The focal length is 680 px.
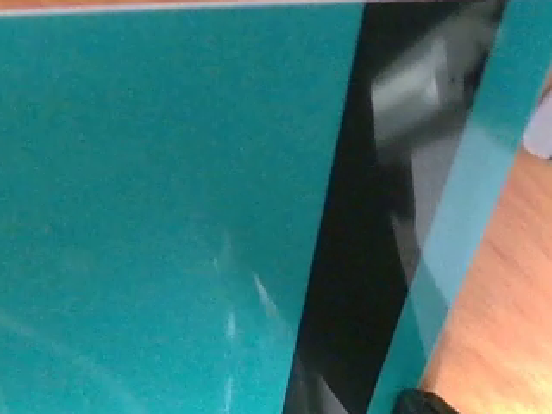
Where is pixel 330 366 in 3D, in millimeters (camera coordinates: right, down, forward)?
(6, 18, 79)

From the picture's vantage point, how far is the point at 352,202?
6.3 centimetres

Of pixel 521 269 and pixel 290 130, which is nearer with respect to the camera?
pixel 290 130

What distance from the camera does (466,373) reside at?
0.09m

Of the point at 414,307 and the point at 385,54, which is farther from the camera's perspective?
the point at 414,307

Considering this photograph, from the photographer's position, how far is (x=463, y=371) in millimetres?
88

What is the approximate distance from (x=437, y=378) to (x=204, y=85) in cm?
5.4

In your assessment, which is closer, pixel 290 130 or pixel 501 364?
pixel 290 130

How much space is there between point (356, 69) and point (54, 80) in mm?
23

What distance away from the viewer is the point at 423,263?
7.1 centimetres

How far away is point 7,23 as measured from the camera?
0.144ft

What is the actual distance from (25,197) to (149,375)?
27 mm

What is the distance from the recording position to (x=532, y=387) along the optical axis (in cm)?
9.4

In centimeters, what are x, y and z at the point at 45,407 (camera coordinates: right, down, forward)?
(-2.5, 2.2, 7.1)

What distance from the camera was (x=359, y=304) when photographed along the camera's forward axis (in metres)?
0.07

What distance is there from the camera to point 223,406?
0.258ft

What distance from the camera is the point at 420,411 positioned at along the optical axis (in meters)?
0.09

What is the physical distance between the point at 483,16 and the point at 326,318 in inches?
1.37

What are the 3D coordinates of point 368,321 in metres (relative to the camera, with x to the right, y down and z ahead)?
(0.010, 0.012, 0.076)

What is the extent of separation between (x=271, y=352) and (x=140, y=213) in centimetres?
2.6

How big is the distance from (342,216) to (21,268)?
0.03 metres
